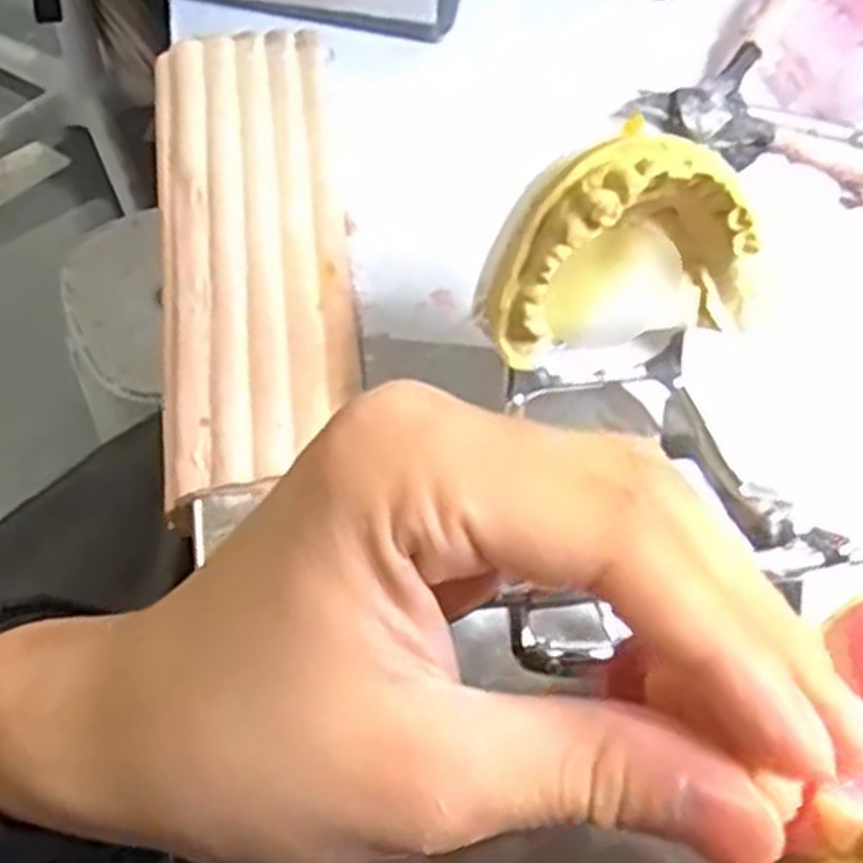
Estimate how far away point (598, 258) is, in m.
0.24
